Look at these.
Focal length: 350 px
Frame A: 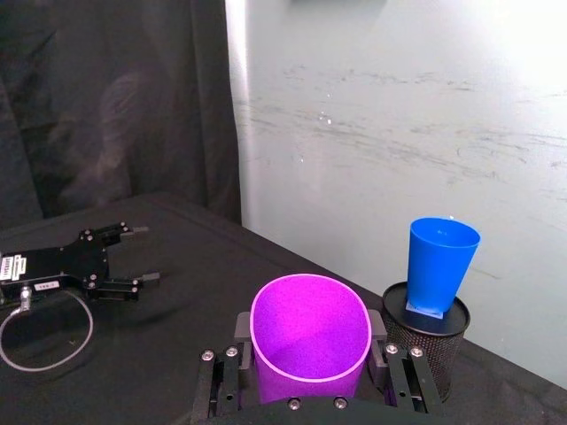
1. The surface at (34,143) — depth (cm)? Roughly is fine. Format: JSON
{"estimate_cm": 71}
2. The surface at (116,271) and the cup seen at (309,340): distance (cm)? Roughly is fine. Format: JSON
{"estimate_cm": 49}
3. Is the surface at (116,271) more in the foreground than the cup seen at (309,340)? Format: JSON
{"estimate": false}
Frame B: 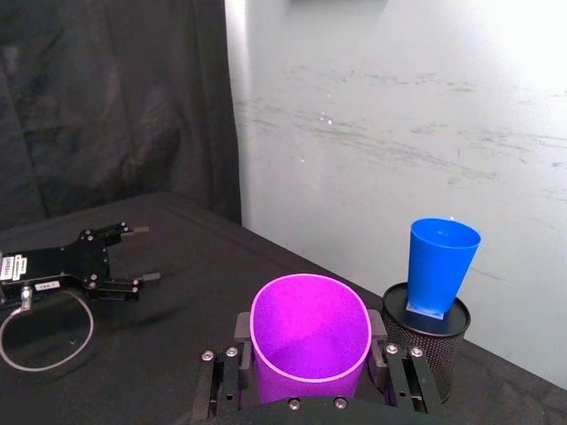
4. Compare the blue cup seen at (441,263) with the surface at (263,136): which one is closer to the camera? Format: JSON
{"estimate": "blue cup seen at (441,263)"}
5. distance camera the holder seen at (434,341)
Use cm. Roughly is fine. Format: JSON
{"estimate_cm": 32}
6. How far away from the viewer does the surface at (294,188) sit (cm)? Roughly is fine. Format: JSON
{"estimate_cm": 99}
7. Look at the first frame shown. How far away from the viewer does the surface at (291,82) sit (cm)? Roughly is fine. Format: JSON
{"estimate_cm": 89}
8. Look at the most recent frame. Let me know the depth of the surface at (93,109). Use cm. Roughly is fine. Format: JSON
{"estimate_cm": 75}
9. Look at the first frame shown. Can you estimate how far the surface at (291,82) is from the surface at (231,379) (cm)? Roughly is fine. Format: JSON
{"estimate_cm": 85}
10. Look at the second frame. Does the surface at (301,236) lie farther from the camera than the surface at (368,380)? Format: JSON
{"estimate": true}
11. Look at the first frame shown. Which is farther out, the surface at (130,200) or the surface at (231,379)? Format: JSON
{"estimate": "surface at (130,200)"}
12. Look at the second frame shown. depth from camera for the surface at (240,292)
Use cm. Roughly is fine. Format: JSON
{"estimate_cm": 53}
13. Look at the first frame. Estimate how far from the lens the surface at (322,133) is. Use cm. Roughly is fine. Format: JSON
{"estimate_cm": 86}
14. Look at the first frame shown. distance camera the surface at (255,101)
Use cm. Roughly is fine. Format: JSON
{"estimate_cm": 101}
